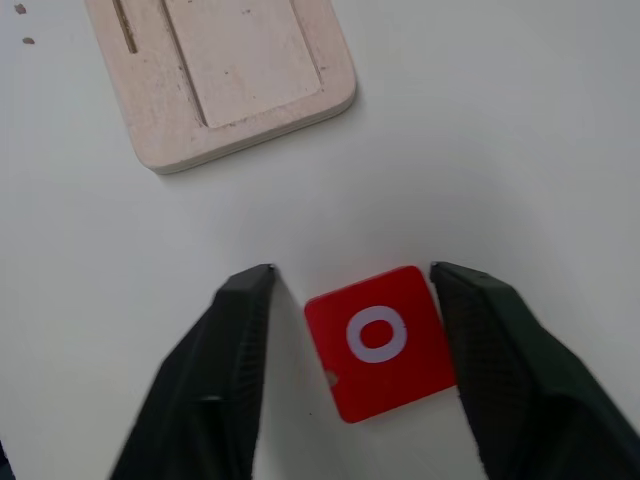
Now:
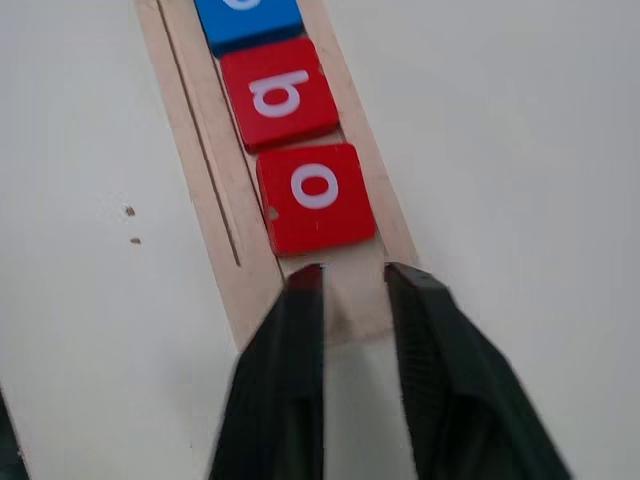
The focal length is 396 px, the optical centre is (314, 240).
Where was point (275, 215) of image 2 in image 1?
moved
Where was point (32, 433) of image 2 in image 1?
out of view
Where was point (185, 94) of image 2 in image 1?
out of view
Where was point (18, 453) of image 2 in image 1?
out of view
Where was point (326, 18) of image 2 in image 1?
out of view
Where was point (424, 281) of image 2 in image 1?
on the gripper
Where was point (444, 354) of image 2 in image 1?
on the gripper
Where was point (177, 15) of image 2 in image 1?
out of view
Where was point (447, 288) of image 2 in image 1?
on the gripper
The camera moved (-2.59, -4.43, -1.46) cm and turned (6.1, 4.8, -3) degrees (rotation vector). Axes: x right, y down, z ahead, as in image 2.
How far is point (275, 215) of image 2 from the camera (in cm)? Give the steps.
Match in image 1: it moved, so can't triangulate
Estimated depth ≈ 12.4 cm
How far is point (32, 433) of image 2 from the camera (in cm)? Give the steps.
Match in image 1: out of view, so can't triangulate
Estimated depth ≈ 12.0 cm
